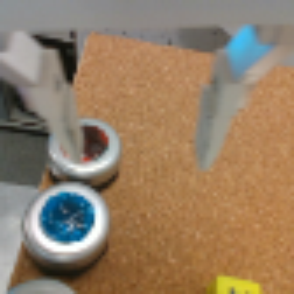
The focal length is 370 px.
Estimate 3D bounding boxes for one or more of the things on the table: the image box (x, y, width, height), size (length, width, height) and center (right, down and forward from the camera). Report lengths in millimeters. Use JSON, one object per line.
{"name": "silver round tin", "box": [21, 182, 87, 91], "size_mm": [65, 63, 45], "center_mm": [-63, 69, 300]}
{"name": "silver round tin", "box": [49, 119, 73, 67], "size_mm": [66, 56, 40], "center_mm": [-55, 13, 345]}

